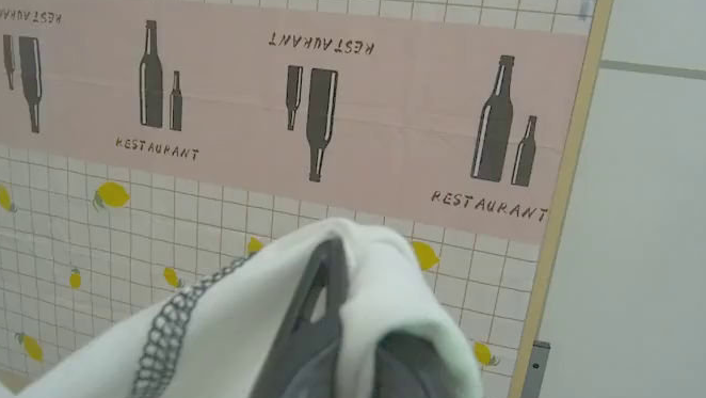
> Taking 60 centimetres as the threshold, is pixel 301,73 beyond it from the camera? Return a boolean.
True
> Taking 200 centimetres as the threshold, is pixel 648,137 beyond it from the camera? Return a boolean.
False
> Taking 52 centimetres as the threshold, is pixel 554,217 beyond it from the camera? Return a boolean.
True
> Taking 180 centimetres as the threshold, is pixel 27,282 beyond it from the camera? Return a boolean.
False
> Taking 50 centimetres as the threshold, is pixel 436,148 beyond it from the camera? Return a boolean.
True
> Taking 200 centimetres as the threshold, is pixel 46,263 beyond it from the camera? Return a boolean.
False
